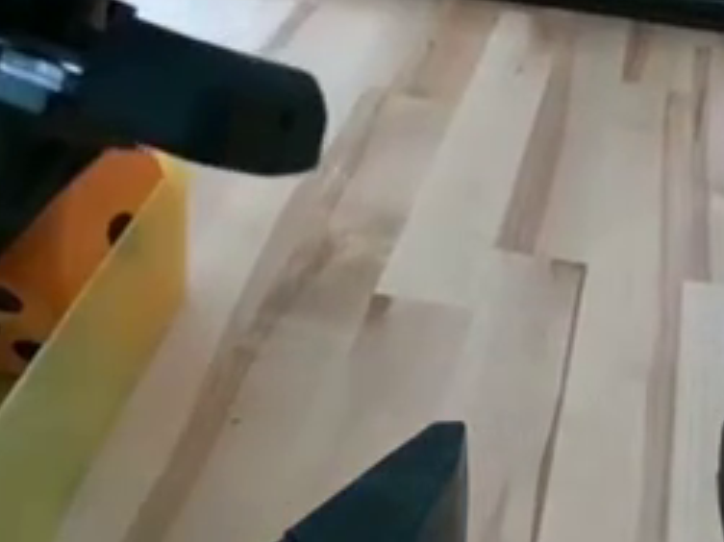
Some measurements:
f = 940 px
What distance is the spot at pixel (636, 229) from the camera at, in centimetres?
43.9 cm, roughly.

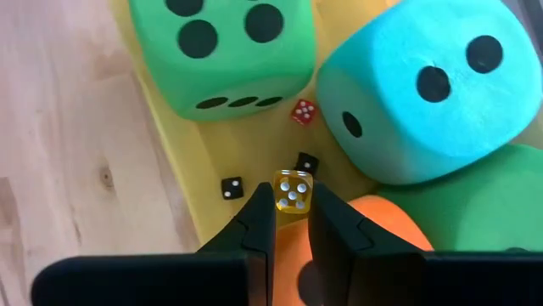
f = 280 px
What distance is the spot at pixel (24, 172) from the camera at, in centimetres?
18.6 cm, roughly.

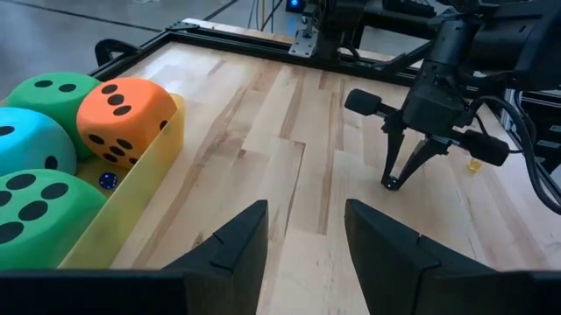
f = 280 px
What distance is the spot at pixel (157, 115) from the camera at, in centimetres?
31.5 cm, roughly.

